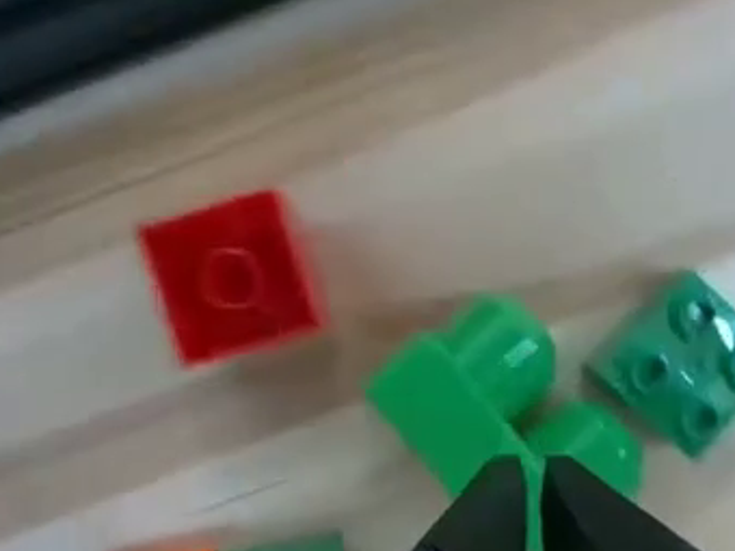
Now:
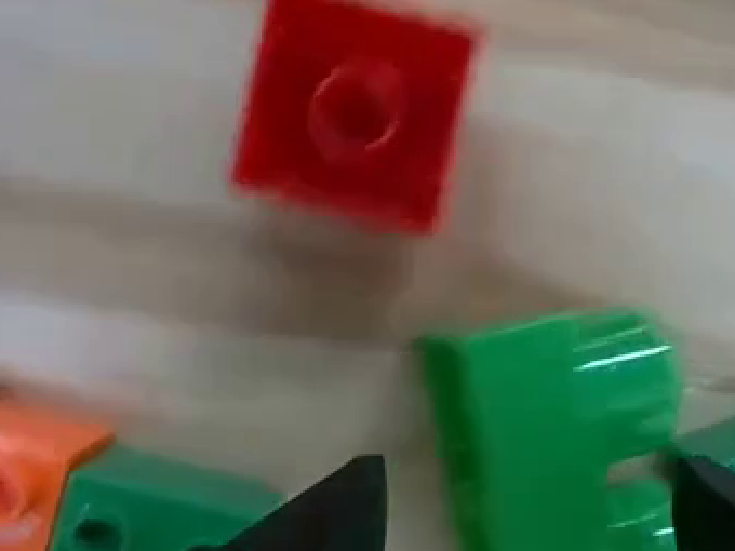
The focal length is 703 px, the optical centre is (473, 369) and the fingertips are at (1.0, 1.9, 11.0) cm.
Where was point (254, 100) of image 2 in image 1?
[169, 310]
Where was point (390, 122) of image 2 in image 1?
[255, 274]
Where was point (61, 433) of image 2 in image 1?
out of view
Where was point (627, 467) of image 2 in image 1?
[544, 405]
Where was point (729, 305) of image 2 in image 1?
[575, 241]
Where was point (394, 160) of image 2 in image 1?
[272, 295]
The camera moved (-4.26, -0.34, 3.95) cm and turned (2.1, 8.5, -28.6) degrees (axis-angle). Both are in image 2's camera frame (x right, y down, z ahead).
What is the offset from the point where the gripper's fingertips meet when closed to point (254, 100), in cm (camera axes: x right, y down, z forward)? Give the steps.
Match in image 1: (169, 310)
Lens distortion: small
Corrected for the turn = (169, 310) rotated by (-2.1, -8.5, 28.6) degrees = (108, 157)
Disparity in x = 108 - 254 = -146 px
Pixels from centre = 108 - 473 = -365 px
Depth = (focal length × move right - pixels from centre × move ahead) / disparity = (703 × (-4.26) - (-365) × 3.95) / (-146) = (-2994.78 - (-1441.75)) / (-146) = -1553.03 / (-146) = 10.6 cm
Right of the camera = (x - centre x) × depth / focal length = (254 - 473) × 10.6 / 703 = -3.3 cm
Down from the camera = (y - centre y) × depth / focal length = (100 - 369) × 10.6 / 703 = -4.1 cm
Offset = (right, down, depth) - fingertips = (-3.3, -4.1, 10.6) - (1.0, 1.9, 11.0) = (-4.3, -6.0, -0.4) cm
Between the fingers? no
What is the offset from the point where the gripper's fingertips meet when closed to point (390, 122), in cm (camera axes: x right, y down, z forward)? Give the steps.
Match in image 1: (255, 274)
Lens distortion: small
Corrected for the turn = (255, 274) rotated by (-2.1, -8.5, 28.6) degrees = (212, 172)
Disparity in x = 212 - 390 = -178 px
Pixels from centre = 212 - 473 = -261 px
Depth = (focal length × move right - pixels from centre × move ahead) / disparity = (703 × (-4.26) - (-261) × 3.95) / (-178) = (-2994.78 - (-1030.95)) / (-178) = -1963.83 / (-178) = 11.0 cm
Right of the camera = (x - centre x) × depth / focal length = (390 - 473) × 11.0 / 703 = -1.3 cm
Down from the camera = (y - centre y) × depth / focal length = (122 - 369) × 11.0 / 703 = -3.9 cm
Offset = (right, down, depth) - fingertips = (-1.3, -3.9, 11.0) - (1.0, 1.9, 11.0) = (-2.3, -5.8, 0.0) cm
Between the fingers? no
